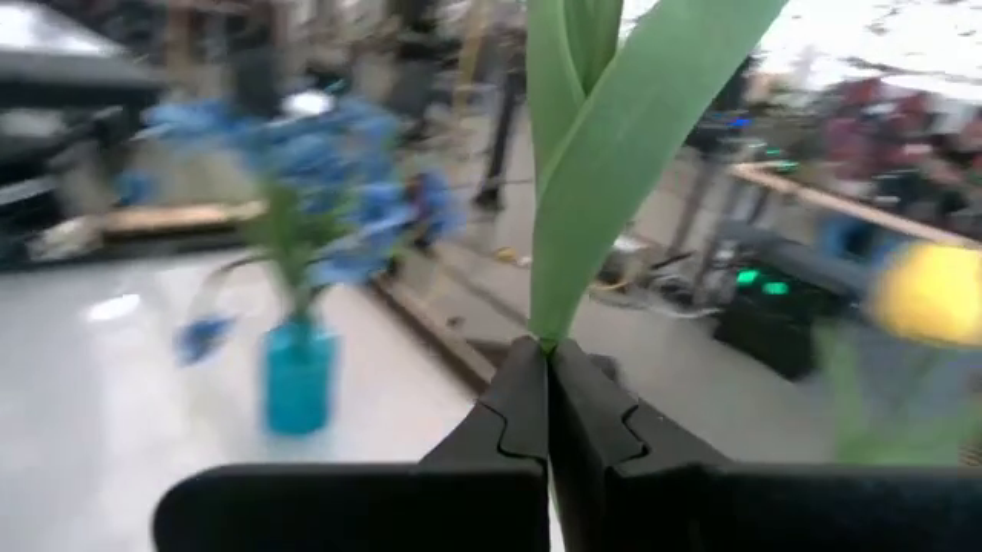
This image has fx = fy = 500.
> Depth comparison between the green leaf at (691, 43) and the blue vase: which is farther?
blue vase
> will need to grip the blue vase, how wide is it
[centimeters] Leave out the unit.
5.6
